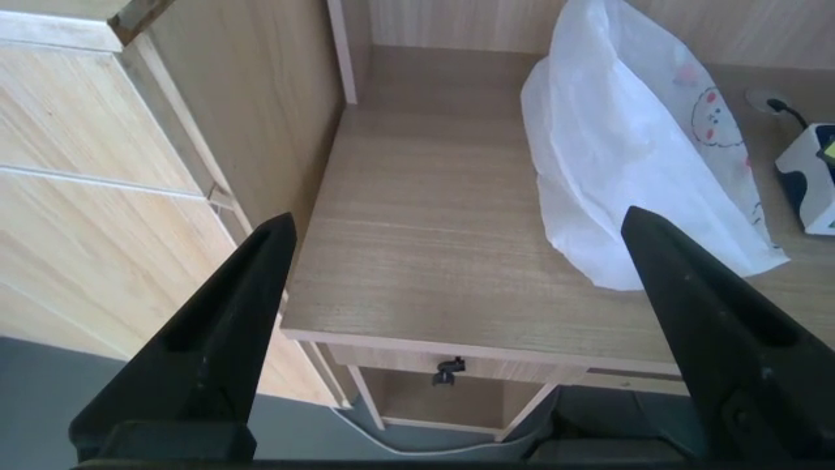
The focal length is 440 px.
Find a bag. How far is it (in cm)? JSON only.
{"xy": [633, 131], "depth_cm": 37.8}
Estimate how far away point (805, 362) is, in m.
0.076
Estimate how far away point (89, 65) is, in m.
0.253
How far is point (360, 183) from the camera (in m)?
0.498
